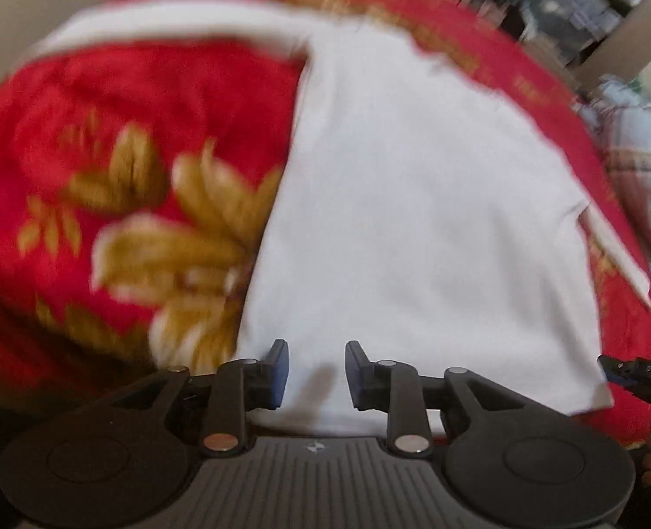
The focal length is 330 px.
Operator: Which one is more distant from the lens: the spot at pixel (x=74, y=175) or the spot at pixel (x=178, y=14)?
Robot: The spot at pixel (x=178, y=14) is the farther one.
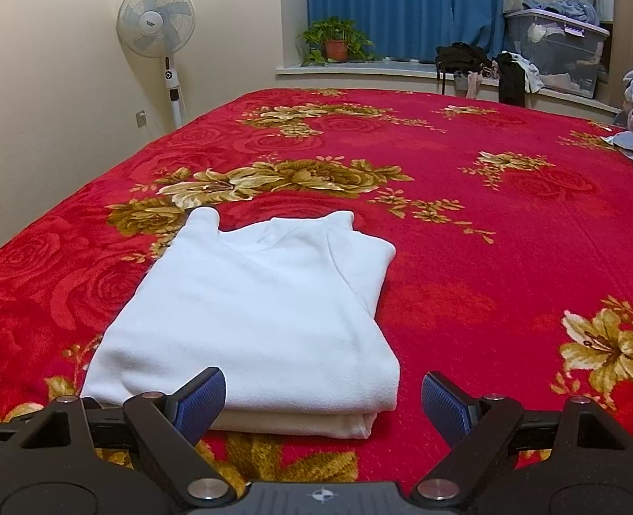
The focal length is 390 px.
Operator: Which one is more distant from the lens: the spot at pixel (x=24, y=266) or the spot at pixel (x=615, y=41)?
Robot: The spot at pixel (x=615, y=41) is the farther one.
